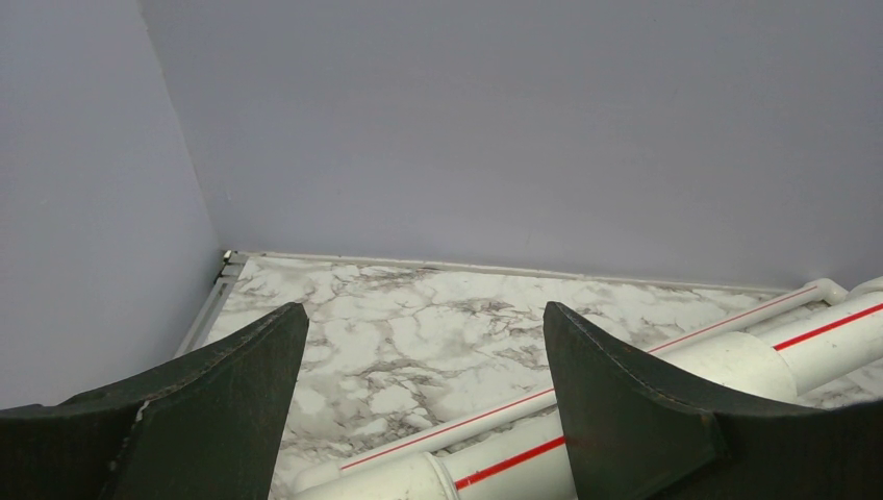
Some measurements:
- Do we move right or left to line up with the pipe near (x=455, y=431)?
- right
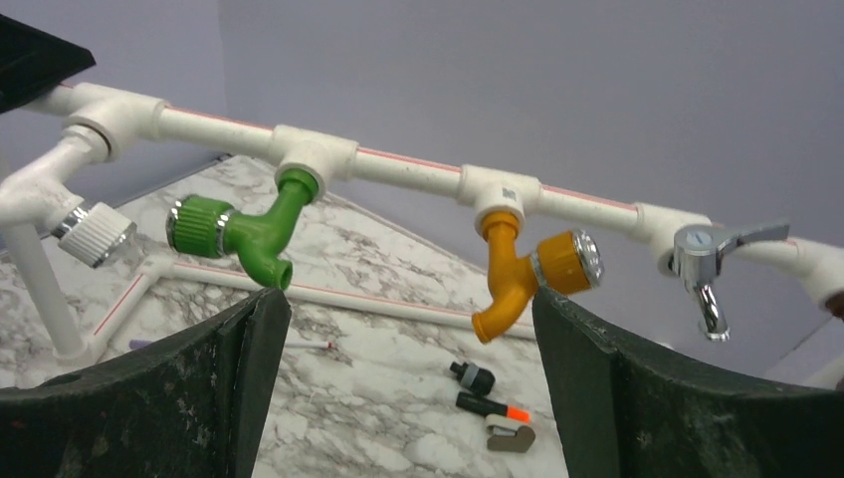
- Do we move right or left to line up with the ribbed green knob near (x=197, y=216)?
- left
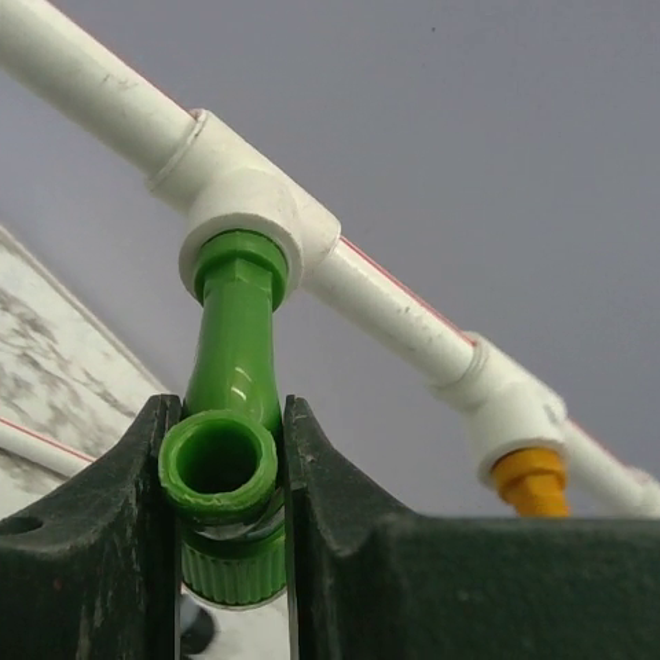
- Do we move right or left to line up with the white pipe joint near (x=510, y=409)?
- right
